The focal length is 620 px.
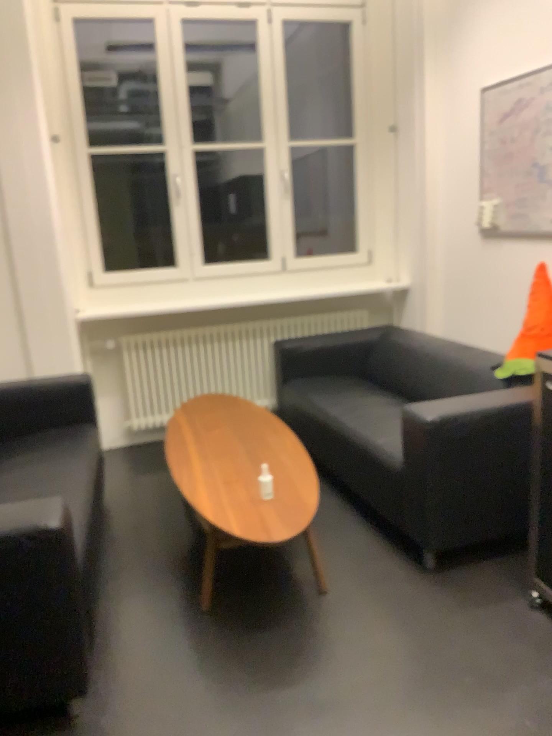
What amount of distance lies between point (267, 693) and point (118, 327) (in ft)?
8.28

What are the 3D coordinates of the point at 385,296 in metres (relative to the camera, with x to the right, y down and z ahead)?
(0.75, -0.43, 4.20)

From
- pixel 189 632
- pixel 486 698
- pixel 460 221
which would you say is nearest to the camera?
pixel 486 698

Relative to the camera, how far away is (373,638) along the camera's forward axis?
2045mm

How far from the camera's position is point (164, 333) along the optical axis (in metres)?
3.88

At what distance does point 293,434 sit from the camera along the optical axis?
3.52m

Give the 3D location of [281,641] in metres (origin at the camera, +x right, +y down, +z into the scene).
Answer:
(0.02, 0.93, 2.05)

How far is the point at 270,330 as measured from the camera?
4059 millimetres

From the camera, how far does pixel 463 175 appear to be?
3297 millimetres

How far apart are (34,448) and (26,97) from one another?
68.7 inches

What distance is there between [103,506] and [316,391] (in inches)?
51.6

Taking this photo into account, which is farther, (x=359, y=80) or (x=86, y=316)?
(x=359, y=80)

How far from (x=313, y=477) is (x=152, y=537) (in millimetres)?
894

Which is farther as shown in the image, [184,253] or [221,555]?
[184,253]

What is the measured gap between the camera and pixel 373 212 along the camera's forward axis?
4.23 meters

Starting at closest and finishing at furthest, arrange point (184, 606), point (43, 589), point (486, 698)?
point (43, 589) → point (486, 698) → point (184, 606)

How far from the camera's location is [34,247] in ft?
10.6

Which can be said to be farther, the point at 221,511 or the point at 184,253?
the point at 184,253

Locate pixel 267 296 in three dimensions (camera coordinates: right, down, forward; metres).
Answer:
(-0.05, -0.41, 4.02)

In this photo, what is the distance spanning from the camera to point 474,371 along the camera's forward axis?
298 centimetres

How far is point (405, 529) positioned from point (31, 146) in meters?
2.55

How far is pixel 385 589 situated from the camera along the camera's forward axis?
7.56ft

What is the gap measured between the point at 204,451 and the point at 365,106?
2694 mm
